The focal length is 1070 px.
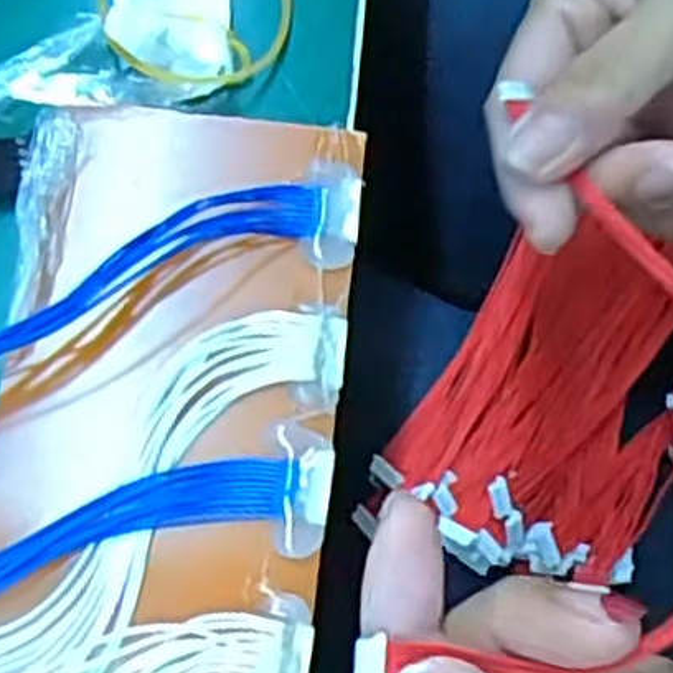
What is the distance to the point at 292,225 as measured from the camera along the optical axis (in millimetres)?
236

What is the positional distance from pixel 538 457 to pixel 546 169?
0.351 feet

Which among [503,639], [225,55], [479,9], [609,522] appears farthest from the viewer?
[479,9]

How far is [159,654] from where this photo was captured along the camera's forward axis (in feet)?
0.712

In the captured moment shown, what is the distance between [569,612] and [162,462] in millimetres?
86

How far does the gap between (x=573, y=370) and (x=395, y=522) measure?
0.506ft

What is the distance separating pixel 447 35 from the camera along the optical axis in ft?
1.340

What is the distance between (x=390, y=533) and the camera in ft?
0.712

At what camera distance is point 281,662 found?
21.7 cm

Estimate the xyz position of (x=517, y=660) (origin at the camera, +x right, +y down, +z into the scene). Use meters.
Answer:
(0.035, 0.063, 0.217)

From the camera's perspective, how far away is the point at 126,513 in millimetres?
222

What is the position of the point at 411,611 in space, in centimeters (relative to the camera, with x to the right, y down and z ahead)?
(1.5, 5.3, 21.6)

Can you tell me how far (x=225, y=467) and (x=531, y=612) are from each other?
0.067 m

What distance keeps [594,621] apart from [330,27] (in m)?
0.149

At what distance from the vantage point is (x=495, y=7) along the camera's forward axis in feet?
1.321

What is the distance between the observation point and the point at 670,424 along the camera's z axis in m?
0.361

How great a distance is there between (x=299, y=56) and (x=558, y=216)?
7.6 cm

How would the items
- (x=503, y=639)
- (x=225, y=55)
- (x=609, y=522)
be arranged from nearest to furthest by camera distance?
(x=503, y=639) → (x=225, y=55) → (x=609, y=522)

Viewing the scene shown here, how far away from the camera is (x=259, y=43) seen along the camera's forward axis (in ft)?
0.835

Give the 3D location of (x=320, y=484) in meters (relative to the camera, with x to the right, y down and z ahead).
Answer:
(-0.003, 0.030, 0.225)

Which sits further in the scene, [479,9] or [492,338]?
[479,9]

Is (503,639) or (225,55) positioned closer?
(503,639)

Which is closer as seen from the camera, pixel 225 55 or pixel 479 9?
pixel 225 55
